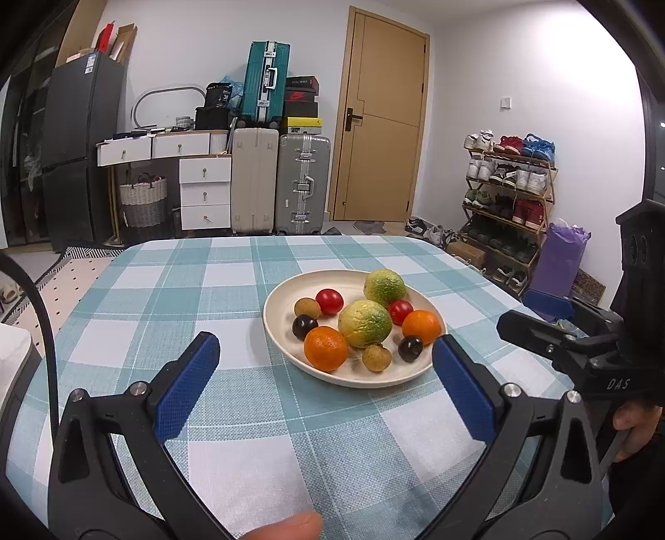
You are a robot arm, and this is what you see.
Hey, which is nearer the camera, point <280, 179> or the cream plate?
the cream plate

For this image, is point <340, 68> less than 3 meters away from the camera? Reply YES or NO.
YES

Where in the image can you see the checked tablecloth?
<174, 290>

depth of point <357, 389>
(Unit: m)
about 0.232 meters

